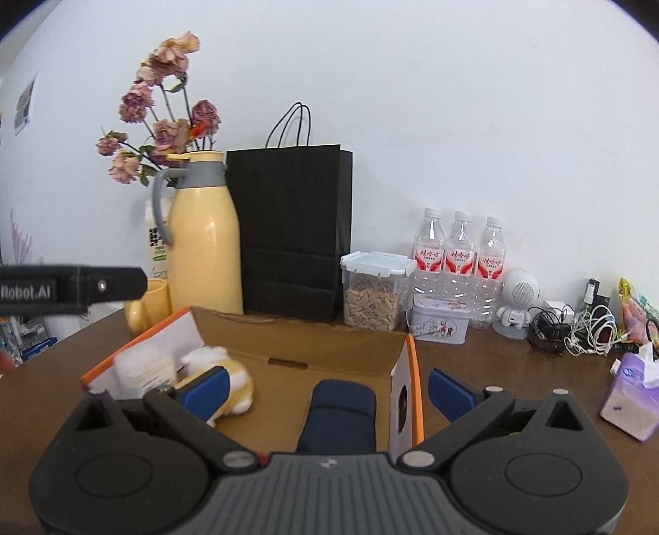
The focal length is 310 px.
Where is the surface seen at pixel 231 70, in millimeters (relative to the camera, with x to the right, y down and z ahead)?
(-244, -564, 578)

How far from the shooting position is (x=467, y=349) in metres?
0.49

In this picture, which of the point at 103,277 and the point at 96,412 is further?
the point at 103,277

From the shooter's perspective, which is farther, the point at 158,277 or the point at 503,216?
the point at 158,277

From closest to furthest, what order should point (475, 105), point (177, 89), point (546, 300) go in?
point (177, 89), point (475, 105), point (546, 300)

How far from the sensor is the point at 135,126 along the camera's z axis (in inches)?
27.31

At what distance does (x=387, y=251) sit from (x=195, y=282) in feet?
1.25

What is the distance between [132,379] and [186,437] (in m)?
0.26

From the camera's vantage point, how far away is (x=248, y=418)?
32.1 cm

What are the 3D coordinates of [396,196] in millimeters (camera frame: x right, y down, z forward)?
(133, -203, 588)

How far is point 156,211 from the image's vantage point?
1.344ft

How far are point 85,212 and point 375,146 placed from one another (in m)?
1.07

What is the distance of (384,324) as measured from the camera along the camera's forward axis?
0.53 m

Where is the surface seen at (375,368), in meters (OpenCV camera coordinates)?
(0.062, 0.098, 0.407)

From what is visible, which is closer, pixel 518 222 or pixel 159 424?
pixel 159 424

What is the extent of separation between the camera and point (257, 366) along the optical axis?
420 mm

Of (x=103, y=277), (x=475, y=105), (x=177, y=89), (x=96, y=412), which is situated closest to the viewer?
(x=96, y=412)

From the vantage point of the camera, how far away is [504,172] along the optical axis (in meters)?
0.51

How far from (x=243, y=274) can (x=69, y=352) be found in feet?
1.27

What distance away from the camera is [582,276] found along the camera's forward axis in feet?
1.68

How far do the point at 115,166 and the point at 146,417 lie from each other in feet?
2.07

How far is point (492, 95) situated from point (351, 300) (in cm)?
51.7

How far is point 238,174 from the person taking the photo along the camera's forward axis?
0.56m
